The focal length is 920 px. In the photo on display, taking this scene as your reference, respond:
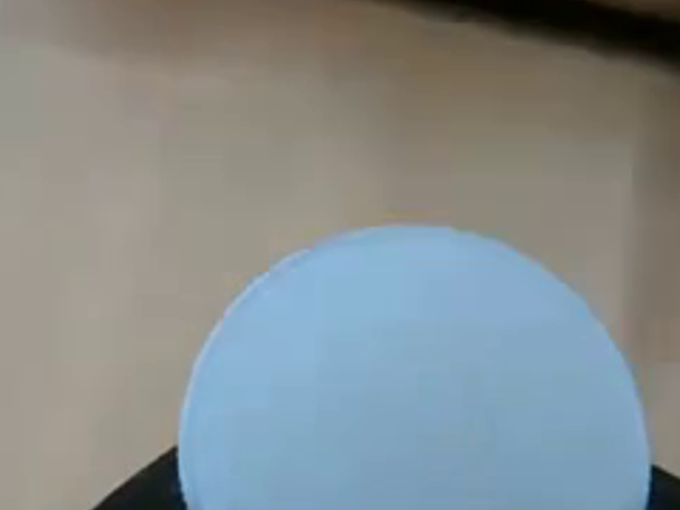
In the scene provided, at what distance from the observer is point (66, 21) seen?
0.634 feet

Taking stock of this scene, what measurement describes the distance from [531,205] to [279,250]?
5.3 cm

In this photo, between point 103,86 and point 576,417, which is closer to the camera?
point 576,417

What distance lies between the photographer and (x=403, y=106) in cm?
19.4

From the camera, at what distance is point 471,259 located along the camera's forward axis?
0.305 feet

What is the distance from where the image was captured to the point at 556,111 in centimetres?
19.6

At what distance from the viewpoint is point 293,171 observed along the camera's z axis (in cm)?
18.9

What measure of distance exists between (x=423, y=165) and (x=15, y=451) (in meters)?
0.099

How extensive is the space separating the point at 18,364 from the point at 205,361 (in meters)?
0.101

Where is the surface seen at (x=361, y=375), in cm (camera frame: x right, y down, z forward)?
(0.2, 1.2, 8.9)

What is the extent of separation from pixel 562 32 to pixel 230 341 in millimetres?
134

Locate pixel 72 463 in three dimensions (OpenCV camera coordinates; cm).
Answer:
(-5.2, 4.0, 17.3)

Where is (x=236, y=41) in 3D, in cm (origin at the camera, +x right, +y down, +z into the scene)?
(-2.2, -4.4, 19.5)

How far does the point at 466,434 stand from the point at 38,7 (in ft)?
0.482

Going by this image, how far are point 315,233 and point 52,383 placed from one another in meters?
0.060

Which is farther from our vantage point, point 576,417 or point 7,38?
point 7,38

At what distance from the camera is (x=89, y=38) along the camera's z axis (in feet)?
0.632

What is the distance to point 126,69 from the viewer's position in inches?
7.55

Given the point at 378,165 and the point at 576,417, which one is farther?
the point at 378,165

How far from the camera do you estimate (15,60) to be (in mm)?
191

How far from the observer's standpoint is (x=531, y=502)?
8.5cm
